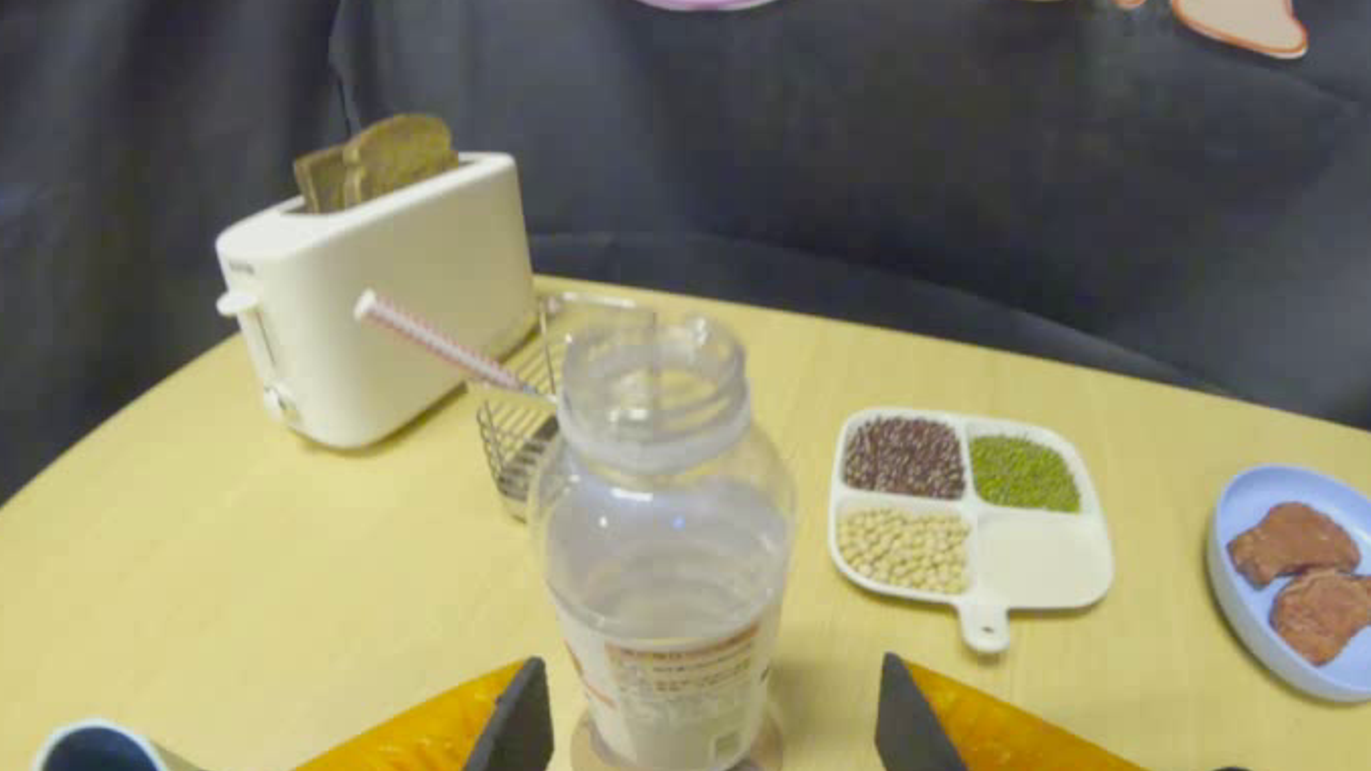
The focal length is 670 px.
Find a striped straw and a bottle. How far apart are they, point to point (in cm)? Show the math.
Striped straw: pixel (370, 309), depth ≈ 24.5 cm
Bottle: pixel (660, 508), depth ≈ 12.7 cm
Difference across the image ≈ 15.5 cm
Depth difference = 24.5 - 12.7 = 11.8 cm
Straight-line distance = √(difference across the image² + depth difference²) = √(15.5² + 11.8²) = 19.5 cm
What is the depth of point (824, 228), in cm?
67.2
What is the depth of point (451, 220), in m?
0.409
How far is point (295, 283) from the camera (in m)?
0.319
